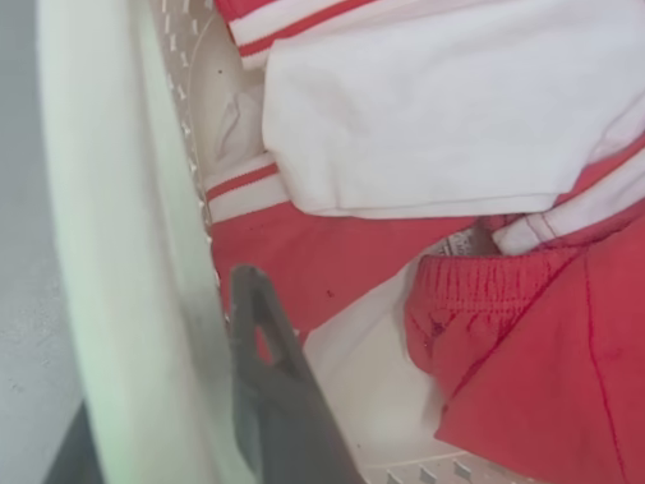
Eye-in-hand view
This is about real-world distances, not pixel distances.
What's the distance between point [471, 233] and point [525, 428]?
2.7 in

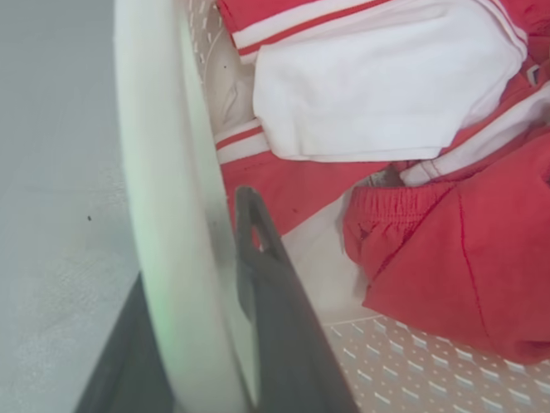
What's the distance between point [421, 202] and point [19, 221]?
9.6 in

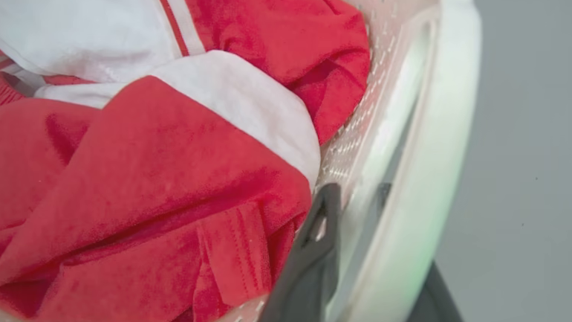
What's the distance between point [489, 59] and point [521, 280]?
9.8 in

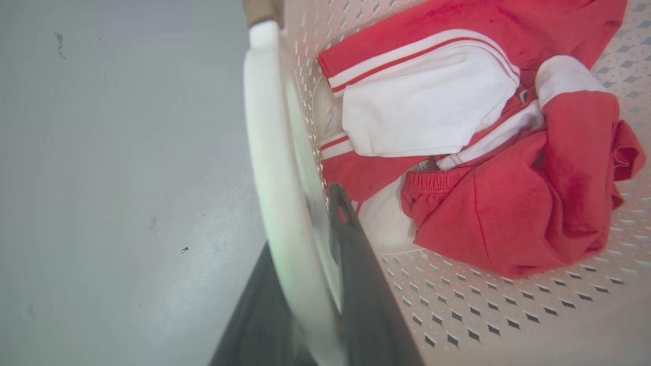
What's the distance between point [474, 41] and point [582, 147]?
4.2 in

